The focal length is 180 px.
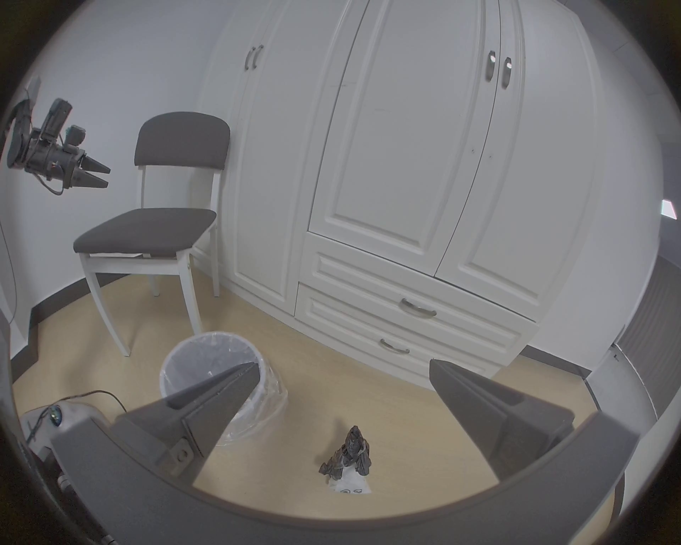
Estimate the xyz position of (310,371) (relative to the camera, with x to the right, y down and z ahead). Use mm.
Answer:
(-107, 358, 619)

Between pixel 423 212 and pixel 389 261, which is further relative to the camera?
pixel 389 261

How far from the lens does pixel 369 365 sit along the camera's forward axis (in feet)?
2.260

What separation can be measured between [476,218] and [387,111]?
13.69 inches

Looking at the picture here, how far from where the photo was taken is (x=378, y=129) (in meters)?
0.389

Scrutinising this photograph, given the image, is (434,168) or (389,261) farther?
(389,261)

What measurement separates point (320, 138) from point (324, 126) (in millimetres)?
37

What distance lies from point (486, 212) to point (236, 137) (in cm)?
84.6

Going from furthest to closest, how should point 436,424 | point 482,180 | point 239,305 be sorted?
point 239,305, point 436,424, point 482,180

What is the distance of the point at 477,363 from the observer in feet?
1.640

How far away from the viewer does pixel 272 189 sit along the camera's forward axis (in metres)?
0.562

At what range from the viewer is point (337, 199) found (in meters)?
0.499

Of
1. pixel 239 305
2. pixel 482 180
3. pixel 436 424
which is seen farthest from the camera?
pixel 239 305

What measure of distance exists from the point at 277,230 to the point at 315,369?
0.521m

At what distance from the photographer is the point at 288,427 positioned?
1.387 ft

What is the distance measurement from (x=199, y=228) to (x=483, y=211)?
0.739 meters

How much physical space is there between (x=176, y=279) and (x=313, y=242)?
0.878 meters

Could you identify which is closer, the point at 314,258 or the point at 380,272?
the point at 380,272

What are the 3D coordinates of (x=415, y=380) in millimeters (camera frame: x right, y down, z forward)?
(295, 419, 629)

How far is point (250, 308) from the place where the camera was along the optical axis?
0.814 m

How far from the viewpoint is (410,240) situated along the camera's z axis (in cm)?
46.7

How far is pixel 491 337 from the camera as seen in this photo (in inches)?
17.55

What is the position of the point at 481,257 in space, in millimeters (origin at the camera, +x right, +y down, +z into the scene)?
(369, -41, 408)
